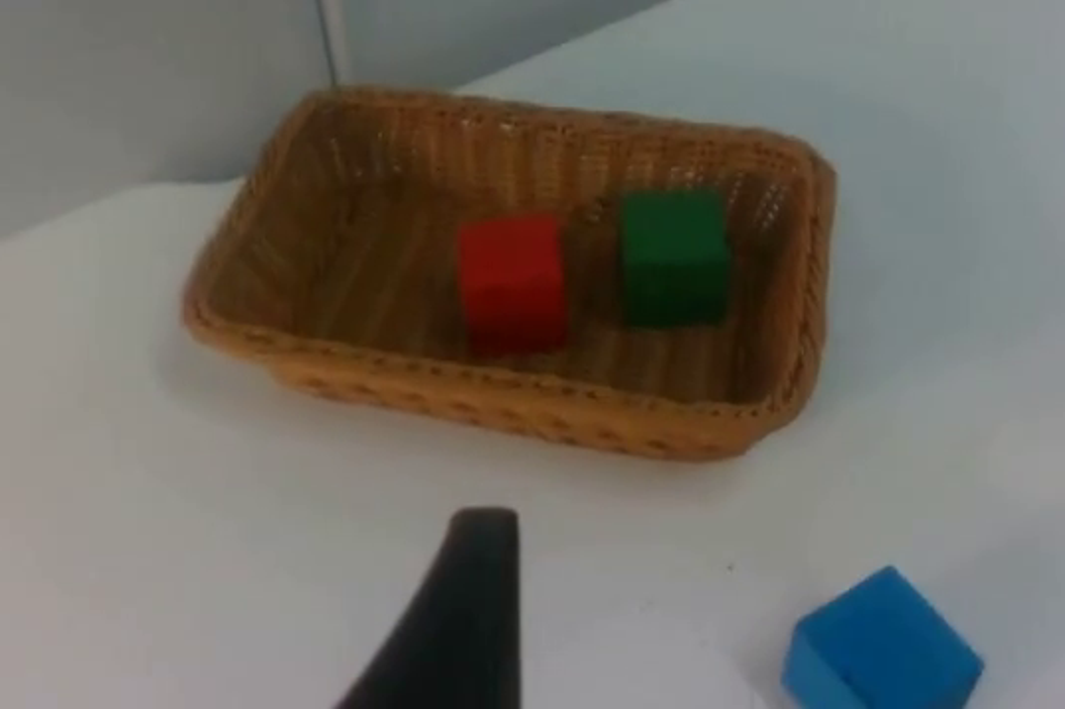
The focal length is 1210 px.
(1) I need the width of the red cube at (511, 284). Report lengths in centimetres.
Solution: 4.9 centimetres
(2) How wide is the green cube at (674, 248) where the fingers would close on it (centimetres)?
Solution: 5.0 centimetres
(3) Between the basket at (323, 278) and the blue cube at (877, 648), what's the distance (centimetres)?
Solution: 33.2 centimetres
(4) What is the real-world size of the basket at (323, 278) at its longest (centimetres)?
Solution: 29.1 centimetres
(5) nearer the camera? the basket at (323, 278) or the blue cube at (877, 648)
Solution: The blue cube
